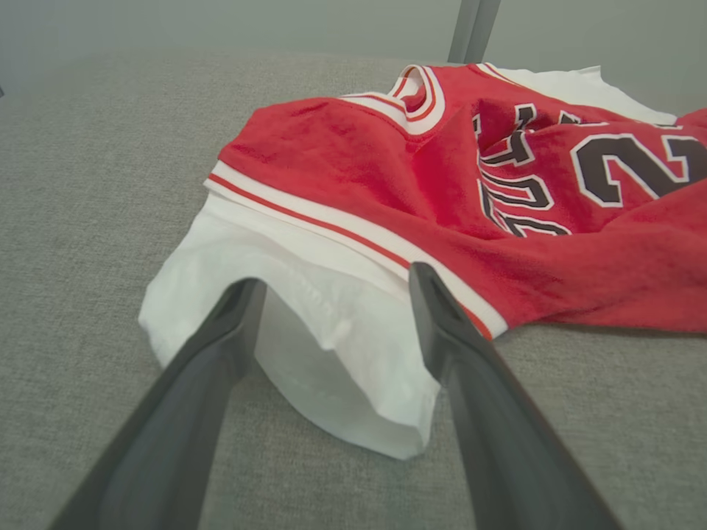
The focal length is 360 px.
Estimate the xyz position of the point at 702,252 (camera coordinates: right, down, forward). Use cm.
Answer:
(14.6, -0.5, 15.4)

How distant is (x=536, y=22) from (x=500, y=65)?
0.086m

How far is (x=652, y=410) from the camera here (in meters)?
0.146

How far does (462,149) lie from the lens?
190 mm

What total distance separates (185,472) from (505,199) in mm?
197

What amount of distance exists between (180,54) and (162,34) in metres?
0.405

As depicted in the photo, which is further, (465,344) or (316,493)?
(316,493)

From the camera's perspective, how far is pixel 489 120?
0.212 metres

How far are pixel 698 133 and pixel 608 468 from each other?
0.192 m

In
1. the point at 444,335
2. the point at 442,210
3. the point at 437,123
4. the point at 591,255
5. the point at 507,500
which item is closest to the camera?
the point at 507,500

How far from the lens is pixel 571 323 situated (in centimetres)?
16.5

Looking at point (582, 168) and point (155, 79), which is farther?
point (155, 79)

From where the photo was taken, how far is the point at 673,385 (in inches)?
6.01

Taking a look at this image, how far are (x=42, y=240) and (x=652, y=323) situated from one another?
0.287 m

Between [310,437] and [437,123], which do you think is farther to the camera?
[437,123]

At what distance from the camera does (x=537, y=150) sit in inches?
8.07

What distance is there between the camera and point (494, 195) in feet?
0.670

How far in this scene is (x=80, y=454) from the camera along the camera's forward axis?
118 millimetres

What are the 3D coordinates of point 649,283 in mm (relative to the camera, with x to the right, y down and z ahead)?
(122, 7, 154)

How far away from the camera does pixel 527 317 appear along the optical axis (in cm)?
15.2

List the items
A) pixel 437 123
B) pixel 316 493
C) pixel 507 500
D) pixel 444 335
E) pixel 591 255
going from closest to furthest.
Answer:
pixel 507 500, pixel 444 335, pixel 316 493, pixel 591 255, pixel 437 123

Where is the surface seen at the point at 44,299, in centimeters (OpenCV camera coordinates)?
(-13.8, 1.6, 14.7)

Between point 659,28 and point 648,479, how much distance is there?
82.4 centimetres
